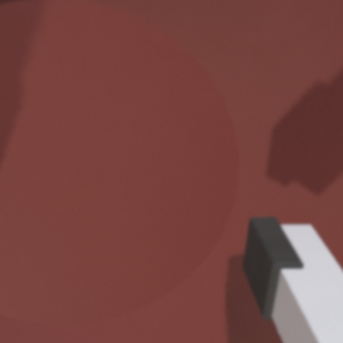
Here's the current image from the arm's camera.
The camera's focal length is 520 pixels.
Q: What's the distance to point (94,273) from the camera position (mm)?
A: 153 millimeters
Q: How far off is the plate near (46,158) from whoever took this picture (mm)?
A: 135 millimeters
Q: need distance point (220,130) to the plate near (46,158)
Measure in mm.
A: 46 millimeters
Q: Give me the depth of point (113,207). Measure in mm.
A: 145 millimeters
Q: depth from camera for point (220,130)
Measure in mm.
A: 139 millimeters
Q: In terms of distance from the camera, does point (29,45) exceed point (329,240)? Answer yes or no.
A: no
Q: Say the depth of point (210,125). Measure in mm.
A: 138 millimeters
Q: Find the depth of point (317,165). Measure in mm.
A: 138 millimeters
